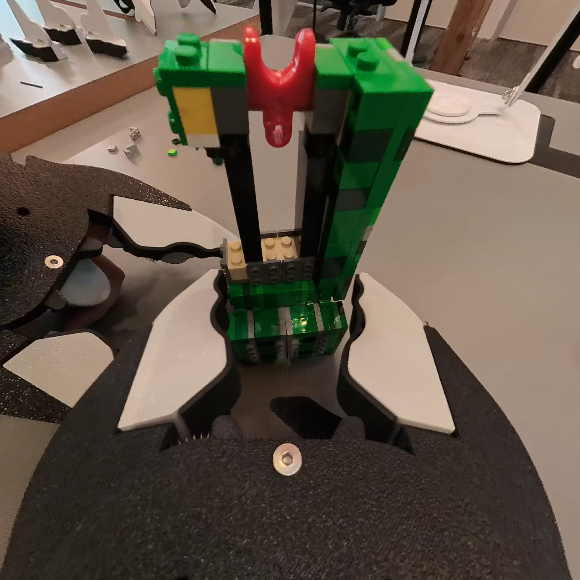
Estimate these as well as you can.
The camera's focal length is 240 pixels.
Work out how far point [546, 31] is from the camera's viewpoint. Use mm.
2230 millimeters

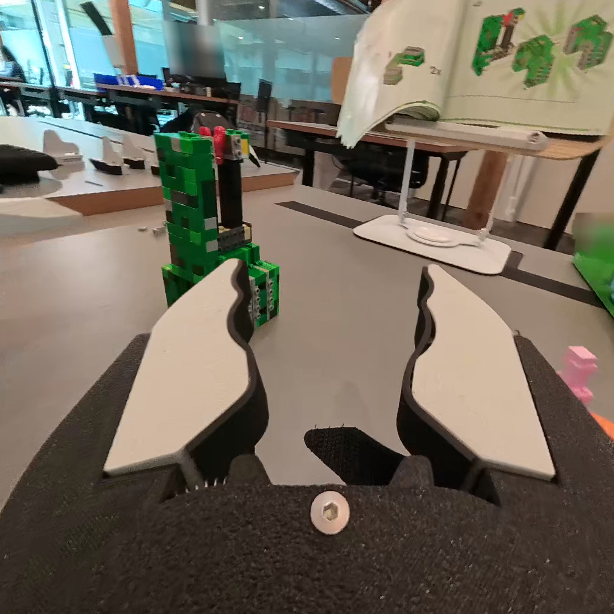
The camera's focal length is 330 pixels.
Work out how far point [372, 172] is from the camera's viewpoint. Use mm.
2295 millimeters

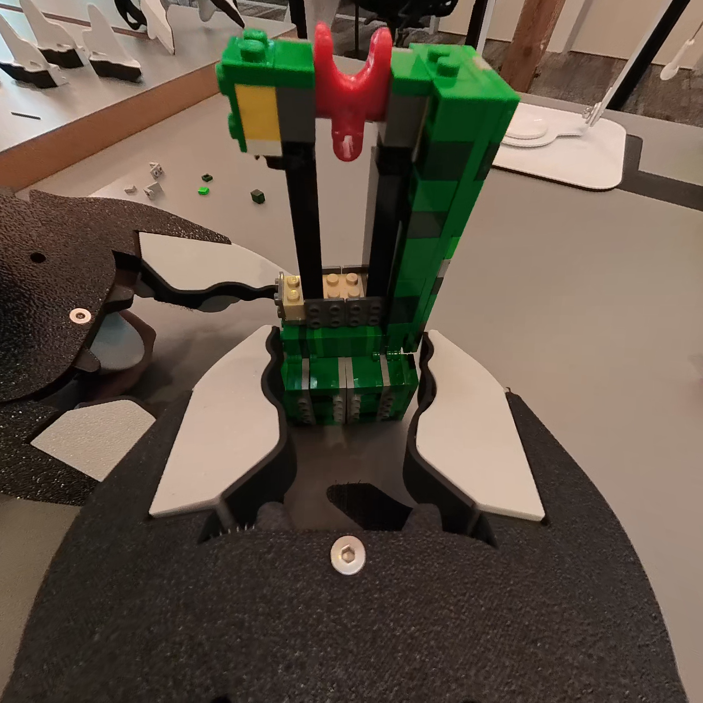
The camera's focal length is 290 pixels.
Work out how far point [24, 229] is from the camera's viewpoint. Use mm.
102 millimeters

